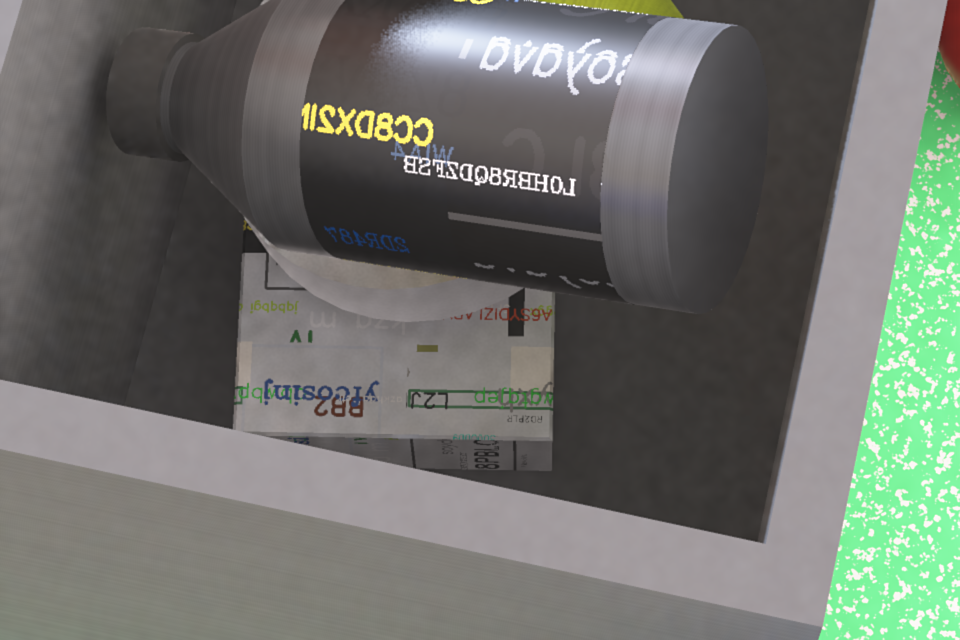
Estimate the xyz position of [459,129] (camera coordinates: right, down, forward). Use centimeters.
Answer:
(-0.4, -4.1, 69.9)

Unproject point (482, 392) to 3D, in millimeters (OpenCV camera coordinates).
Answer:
(1, 19, 846)

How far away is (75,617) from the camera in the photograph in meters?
0.772

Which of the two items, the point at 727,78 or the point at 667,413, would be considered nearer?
the point at 727,78

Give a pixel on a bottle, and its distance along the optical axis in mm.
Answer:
[470,138], 698 mm

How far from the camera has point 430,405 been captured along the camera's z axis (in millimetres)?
845

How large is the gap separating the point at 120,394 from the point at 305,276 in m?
0.067

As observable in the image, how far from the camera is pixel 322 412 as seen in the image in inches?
33.27

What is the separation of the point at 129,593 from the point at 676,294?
0.470 feet

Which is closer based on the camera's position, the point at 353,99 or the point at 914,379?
the point at 353,99

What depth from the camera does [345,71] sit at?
0.712 m

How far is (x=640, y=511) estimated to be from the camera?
0.864 meters

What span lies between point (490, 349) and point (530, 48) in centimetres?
16.3

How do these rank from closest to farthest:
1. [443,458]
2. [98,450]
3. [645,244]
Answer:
[98,450], [645,244], [443,458]

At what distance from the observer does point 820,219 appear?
0.891 m

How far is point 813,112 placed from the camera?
0.901 metres

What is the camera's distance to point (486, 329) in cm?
85.2

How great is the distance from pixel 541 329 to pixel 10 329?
173mm
